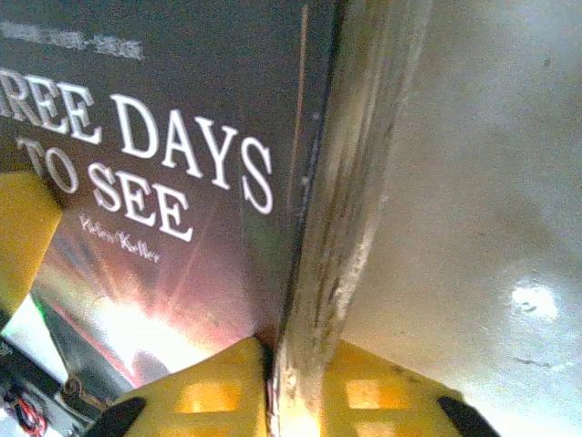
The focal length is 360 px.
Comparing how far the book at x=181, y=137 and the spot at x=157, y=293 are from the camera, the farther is the spot at x=157, y=293.
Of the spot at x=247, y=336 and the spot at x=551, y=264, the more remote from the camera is the spot at x=247, y=336.
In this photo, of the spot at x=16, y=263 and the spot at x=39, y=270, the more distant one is the spot at x=39, y=270.
